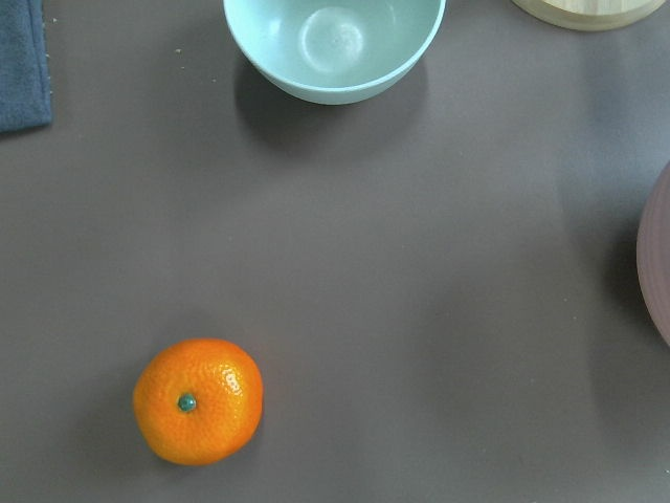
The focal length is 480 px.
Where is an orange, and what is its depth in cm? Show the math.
Pixel: (199, 392)
Endpoints: (133, 401), (262, 401)
Size in pixels = 262 − 133 = 129 px
Actual size ≈ 7.0 cm
Depth = focal length × actual size / size in pixels = 480 × 7.0 / 129 = 26.0 cm
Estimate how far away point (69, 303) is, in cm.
32.6
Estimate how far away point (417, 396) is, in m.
0.311
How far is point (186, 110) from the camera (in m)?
0.346
